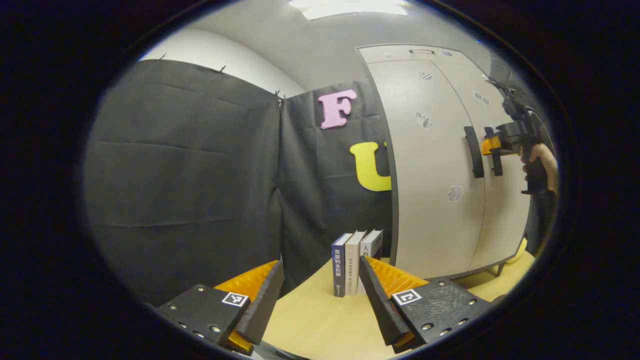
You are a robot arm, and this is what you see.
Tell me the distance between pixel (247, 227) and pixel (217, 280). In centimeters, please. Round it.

Around 40 centimeters.

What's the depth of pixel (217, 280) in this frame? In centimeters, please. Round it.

The depth is 55 centimeters.

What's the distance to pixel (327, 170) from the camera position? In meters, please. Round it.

Roughly 1.01 meters.

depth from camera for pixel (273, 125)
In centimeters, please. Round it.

That's 105 centimeters.

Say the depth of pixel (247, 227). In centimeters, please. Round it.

79 centimeters or so.

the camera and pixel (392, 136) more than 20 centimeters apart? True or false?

True.

